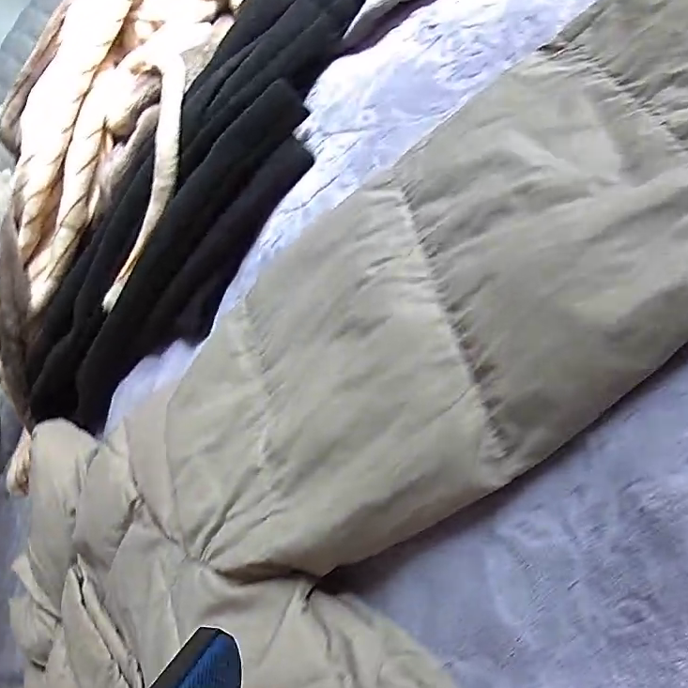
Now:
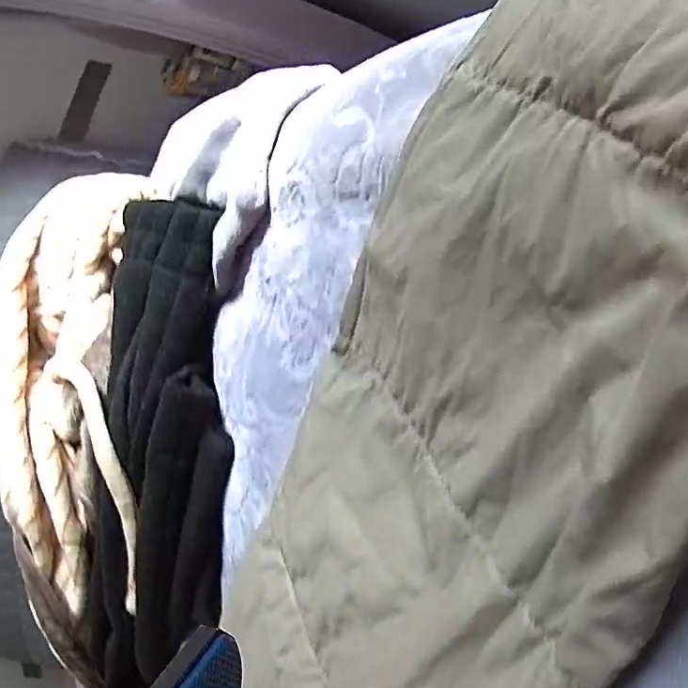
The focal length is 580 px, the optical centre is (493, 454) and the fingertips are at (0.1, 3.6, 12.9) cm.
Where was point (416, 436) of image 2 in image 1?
[630, 98]
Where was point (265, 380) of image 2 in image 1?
[402, 91]
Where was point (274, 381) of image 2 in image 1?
[417, 91]
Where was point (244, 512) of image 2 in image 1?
[315, 202]
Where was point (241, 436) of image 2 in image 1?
[337, 142]
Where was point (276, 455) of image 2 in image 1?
[400, 141]
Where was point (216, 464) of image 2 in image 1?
[285, 171]
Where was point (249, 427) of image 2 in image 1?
[357, 130]
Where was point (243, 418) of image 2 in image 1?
[350, 125]
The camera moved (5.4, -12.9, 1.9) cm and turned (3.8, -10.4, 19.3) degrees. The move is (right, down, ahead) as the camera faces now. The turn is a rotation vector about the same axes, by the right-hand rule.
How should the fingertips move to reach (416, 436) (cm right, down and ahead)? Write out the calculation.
Match in image 1: (630, 98)
Lens distortion: too large to triangulate
Depth ≈ 17.4 cm
Right of the camera = (x - centre x) · depth / focal length = (416 - 493) · 17.4 / 580 = -2.3 cm
Down from the camera = (y - centre y) · depth / focal length = (436 - 454) · 17.4 / 580 = -0.5 cm
From the fingertips = (right, down, depth) - fingertips = (-2.3, -0.5, 17.4) - (0.1, 3.6, 12.9) = (-2.4, -4.1, 4.5) cm
Between the fingers? no
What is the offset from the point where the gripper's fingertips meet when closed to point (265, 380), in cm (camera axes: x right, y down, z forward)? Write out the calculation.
Match in image 1: (402, 91)
Lens distortion: too large to triangulate
Depth ≈ 29.8 cm
Right of the camera ≈ -12.5 cm
Down from the camera ≈ -4.1 cm
From the fingertips = (right, down, depth) - fingertips = (-12.5, -4.1, 29.8) - (0.1, 3.6, 12.9) = (-12.6, -7.7, 16.9) cm
Between the fingers? no
